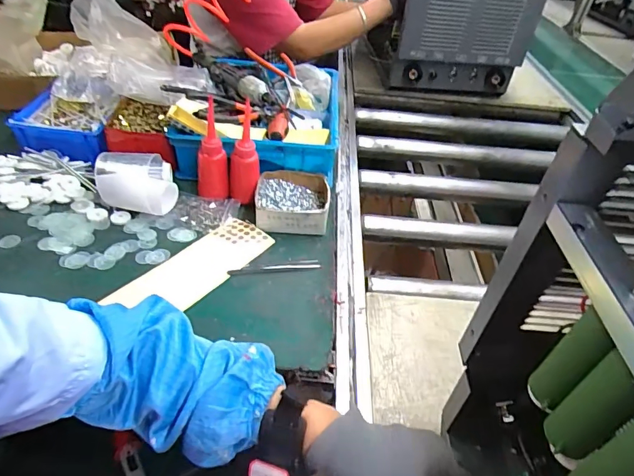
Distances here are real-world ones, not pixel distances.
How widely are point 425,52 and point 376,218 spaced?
546mm

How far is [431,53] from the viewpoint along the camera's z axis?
1066 mm

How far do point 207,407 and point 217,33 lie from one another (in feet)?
3.395

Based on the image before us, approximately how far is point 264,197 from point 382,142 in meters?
0.406

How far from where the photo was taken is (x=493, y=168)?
977 millimetres

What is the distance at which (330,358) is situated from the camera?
1.601 feet

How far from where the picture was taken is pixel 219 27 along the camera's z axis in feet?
3.628

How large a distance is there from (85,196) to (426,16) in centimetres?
83.3

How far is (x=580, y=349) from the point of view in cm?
26.2

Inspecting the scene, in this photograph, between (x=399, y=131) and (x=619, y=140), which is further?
(x=399, y=131)

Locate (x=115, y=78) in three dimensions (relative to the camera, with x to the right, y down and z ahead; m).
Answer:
(-0.346, -0.273, 0.740)

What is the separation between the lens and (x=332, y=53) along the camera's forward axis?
1.084 meters

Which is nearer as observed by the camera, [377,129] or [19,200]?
[19,200]

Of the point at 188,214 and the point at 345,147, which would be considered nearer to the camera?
the point at 188,214

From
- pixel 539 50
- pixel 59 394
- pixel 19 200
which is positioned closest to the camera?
pixel 59 394

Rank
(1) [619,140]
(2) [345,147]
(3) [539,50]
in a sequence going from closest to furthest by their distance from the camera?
(1) [619,140], (2) [345,147], (3) [539,50]

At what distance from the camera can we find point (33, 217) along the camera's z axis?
62.5 centimetres

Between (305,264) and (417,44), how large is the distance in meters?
0.727

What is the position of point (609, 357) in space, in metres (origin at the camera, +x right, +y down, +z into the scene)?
(0.161, 0.066, 0.238)

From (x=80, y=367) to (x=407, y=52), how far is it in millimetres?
1024

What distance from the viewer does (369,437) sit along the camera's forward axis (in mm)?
346

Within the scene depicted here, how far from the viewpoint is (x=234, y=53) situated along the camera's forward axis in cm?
113.3

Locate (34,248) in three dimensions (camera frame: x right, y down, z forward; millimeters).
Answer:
(-378, 14, 578)
